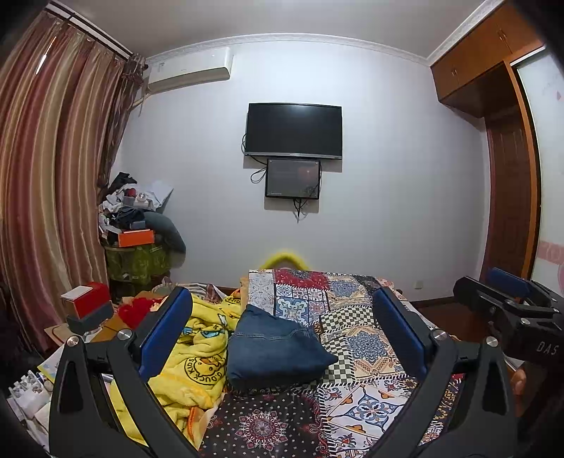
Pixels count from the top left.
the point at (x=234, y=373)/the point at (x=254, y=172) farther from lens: The point at (x=254, y=172)
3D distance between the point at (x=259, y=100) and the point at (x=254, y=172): 0.59 m
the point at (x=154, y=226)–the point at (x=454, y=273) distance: 2.67 m
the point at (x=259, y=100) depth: 1.48 m
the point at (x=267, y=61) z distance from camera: 1.42 m
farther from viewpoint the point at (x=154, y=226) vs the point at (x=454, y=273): The point at (x=454, y=273)
